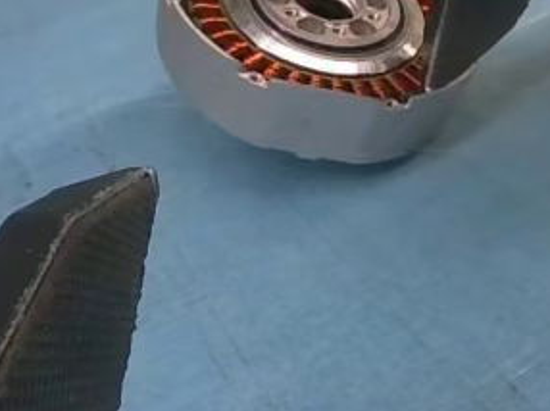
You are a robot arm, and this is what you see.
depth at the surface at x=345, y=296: 188 mm
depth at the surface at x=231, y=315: 192 mm
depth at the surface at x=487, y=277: 182 mm
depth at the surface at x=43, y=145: 275 mm
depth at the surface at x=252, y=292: 197 mm
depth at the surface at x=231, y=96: 189 mm
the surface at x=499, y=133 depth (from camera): 219 mm
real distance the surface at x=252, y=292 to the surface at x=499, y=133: 86 mm
